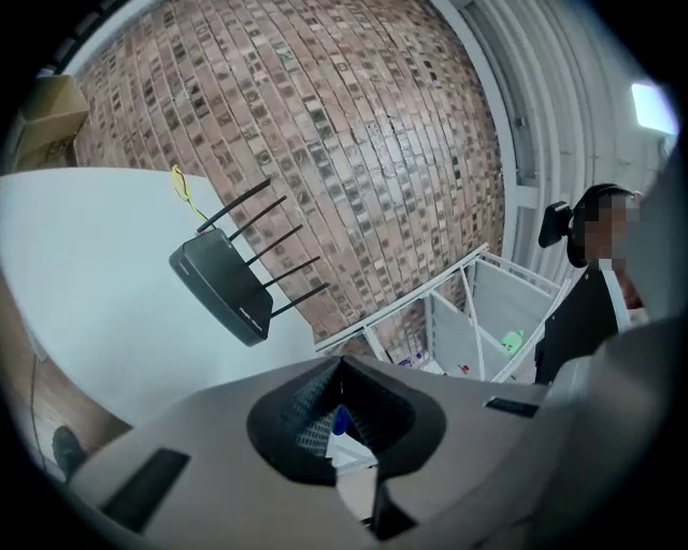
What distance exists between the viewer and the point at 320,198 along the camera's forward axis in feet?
2.055

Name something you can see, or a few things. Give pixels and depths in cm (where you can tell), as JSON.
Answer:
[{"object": "router", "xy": [219, 288], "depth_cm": 27.4}, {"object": "person", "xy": [588, 269]}]

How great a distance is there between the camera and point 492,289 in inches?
36.79

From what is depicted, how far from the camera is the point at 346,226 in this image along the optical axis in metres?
0.708

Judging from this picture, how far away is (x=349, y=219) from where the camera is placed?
0.700 metres

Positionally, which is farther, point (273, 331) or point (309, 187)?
point (309, 187)

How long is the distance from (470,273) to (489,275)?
0.161 m

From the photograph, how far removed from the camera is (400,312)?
1060mm

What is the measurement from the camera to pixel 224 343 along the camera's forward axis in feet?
0.887

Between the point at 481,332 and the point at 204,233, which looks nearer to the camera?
the point at 204,233

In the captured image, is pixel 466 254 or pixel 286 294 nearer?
pixel 286 294

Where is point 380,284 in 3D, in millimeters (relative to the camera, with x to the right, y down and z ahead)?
(201, 56, 902)

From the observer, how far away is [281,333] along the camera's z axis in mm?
526

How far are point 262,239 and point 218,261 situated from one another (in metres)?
0.348

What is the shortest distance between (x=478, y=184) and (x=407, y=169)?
61.8 cm

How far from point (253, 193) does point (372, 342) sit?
0.809m

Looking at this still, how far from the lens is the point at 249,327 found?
31.2 centimetres

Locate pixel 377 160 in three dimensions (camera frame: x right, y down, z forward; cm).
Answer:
(14.6, -50.0, 61.8)
